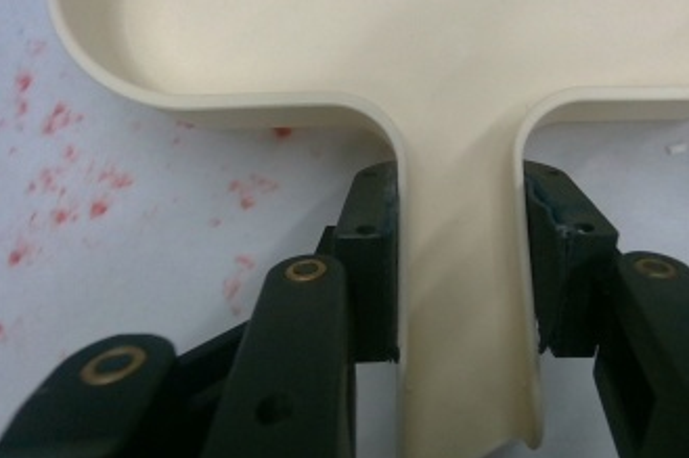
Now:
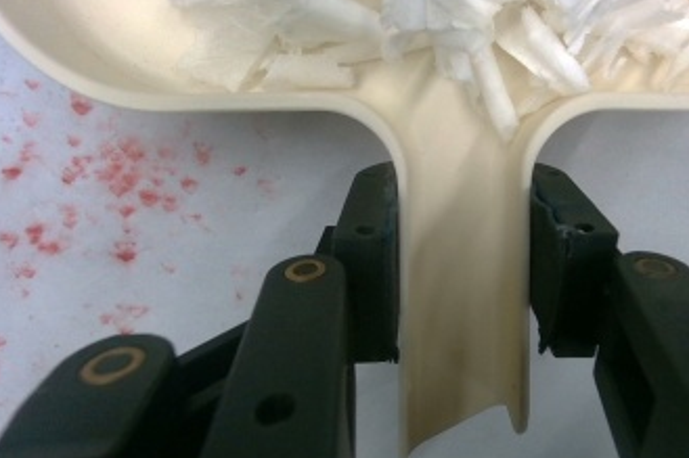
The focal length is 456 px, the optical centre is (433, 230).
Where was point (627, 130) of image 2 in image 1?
out of view
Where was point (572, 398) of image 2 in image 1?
hidden
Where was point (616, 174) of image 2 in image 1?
out of view
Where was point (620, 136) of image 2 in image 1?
out of view
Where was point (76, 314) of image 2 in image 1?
[208, 175]
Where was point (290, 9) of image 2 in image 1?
out of view
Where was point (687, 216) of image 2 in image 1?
out of view
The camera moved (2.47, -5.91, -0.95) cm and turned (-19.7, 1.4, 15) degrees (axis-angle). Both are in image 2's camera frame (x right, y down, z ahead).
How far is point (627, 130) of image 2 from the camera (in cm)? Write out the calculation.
Match in image 1: out of view, so can't triangulate
Estimated depth ≈ 11.0 cm
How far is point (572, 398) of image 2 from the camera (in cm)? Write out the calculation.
Match in image 1: hidden, so can't triangulate
Estimated depth ≈ 12.9 cm
